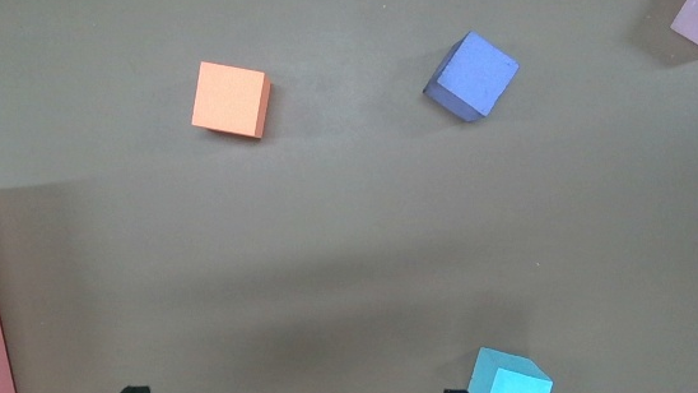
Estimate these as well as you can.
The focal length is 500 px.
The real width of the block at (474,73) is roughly 64 mm.
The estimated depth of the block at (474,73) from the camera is 461 mm.
